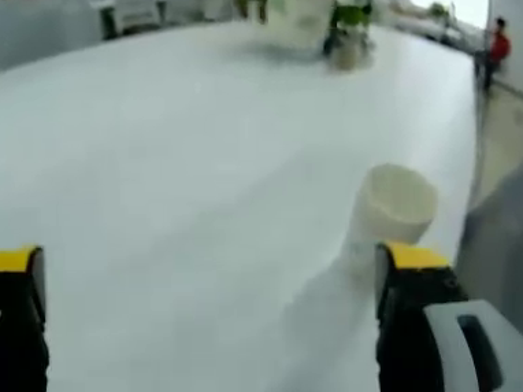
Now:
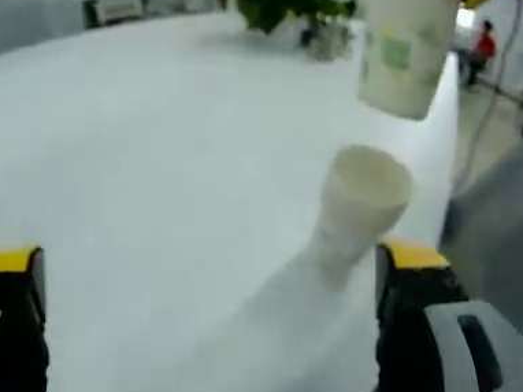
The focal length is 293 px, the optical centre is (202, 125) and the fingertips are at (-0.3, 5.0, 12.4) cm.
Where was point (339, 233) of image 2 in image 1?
[369, 246]
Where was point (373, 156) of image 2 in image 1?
[405, 176]
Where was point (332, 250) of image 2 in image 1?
[362, 262]
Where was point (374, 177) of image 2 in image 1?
[405, 195]
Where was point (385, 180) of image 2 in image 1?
[415, 198]
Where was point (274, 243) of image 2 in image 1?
[306, 256]
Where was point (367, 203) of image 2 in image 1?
[398, 220]
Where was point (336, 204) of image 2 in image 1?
[366, 219]
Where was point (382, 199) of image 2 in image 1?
[412, 216]
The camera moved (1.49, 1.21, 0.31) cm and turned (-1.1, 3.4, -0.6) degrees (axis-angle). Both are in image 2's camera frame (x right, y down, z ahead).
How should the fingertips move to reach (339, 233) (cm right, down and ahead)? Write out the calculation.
Same point in image 1: (369, 246)
Lens distortion: too large to triangulate
Estimated depth ≈ 19.5 cm
Right of the camera ≈ 10.5 cm
Down from the camera ≈ 8.3 cm
From the fingertips = (right, down, depth) − fingertips = (10.5, 8.3, 19.5) − (-0.3, 5.0, 12.4) = (10.8, 3.3, 7.1) cm
Is that point where the fingertips would close? no
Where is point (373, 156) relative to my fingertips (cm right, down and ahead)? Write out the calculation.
Same point in image 1: (405, 176)
Lens distortion: too large to triangulate
Estimated depth ≈ 20.7 cm
Right of the camera ≈ 13.9 cm
Down from the camera ≈ 2.6 cm
From the fingertips = (right, down, depth) − fingertips = (13.9, 2.6, 20.7) − (-0.3, 5.0, 12.4) = (14.2, -2.4, 8.3) cm
Is that point where the fingertips would close? no
